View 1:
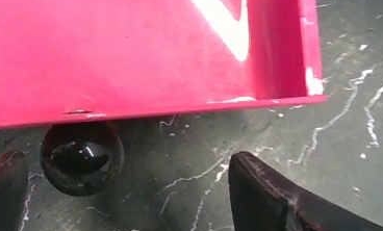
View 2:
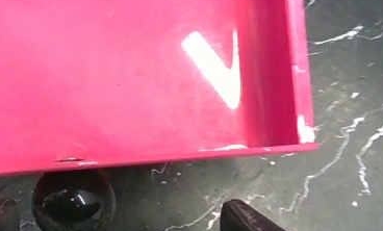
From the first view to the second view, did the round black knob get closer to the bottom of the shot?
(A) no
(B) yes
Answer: B
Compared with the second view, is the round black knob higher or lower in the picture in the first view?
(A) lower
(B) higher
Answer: B
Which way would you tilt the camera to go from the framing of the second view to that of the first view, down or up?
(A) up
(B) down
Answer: B
